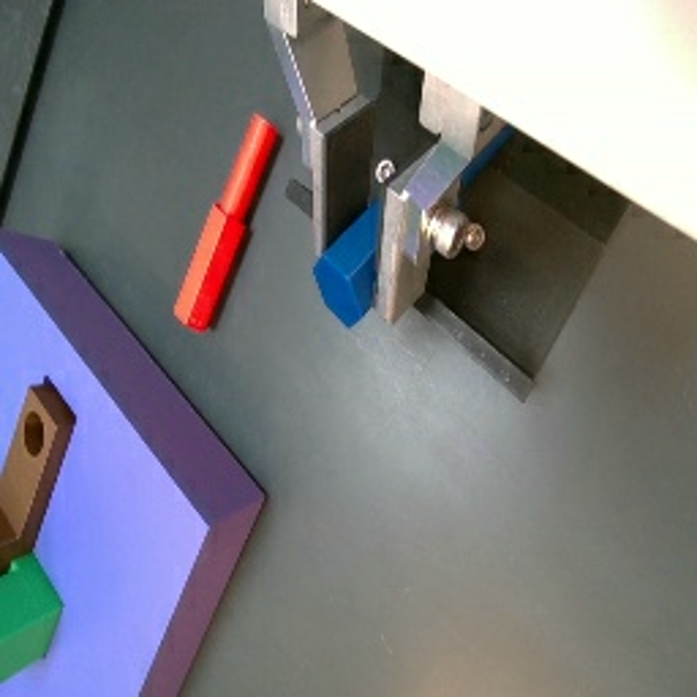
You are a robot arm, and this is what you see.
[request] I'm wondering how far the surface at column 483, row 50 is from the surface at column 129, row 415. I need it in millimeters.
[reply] About 219mm, straight-line.
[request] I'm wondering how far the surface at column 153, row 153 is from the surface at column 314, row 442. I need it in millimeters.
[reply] About 186mm, straight-line.
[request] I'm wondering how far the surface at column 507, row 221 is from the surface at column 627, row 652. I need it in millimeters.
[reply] About 149mm, straight-line.
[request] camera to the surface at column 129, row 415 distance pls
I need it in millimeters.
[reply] Its depth is about 228mm.
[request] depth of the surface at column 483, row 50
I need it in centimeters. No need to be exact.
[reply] Its depth is about 7cm.
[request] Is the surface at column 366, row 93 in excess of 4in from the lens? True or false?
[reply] true
